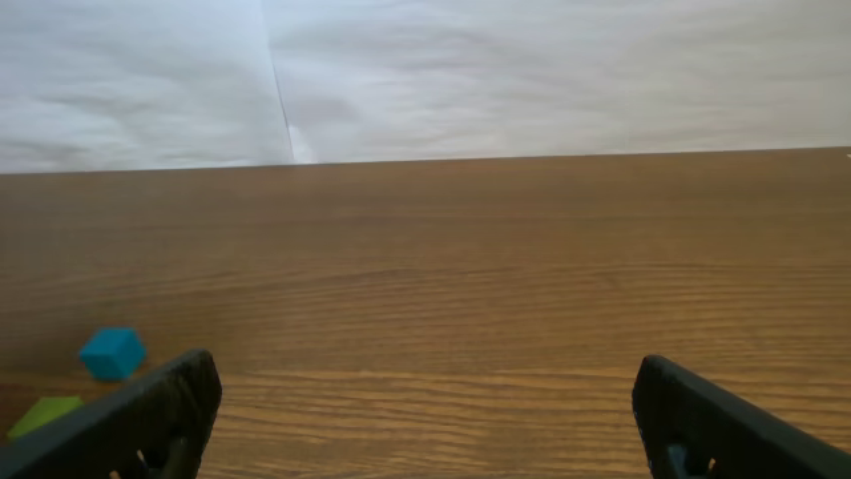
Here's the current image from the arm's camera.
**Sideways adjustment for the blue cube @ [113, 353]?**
225 mm left

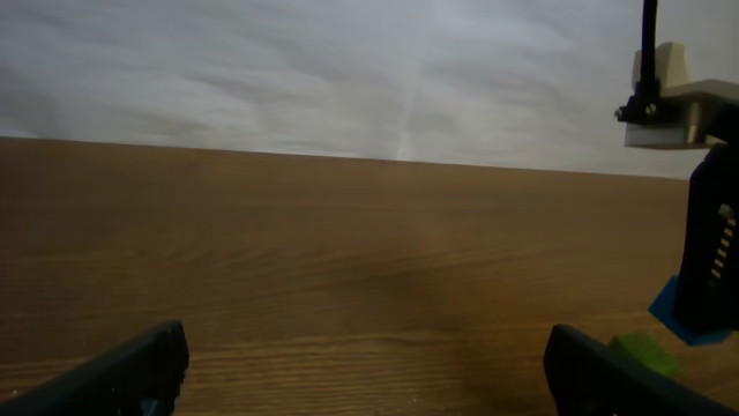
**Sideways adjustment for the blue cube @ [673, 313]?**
165 mm right

